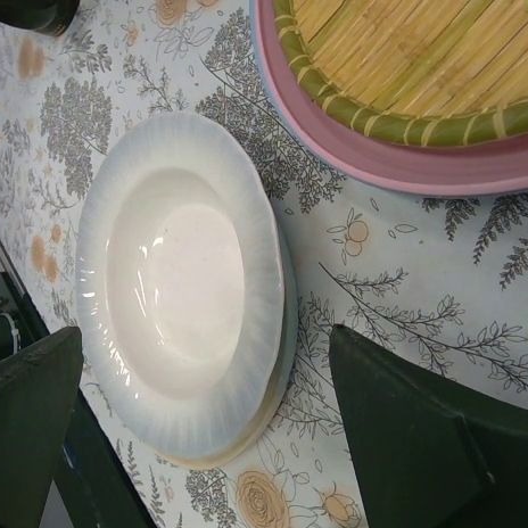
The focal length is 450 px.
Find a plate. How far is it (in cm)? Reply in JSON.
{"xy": [180, 270], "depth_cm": 27.3}
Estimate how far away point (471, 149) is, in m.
0.14
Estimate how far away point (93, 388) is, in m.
0.40
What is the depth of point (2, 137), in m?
0.56
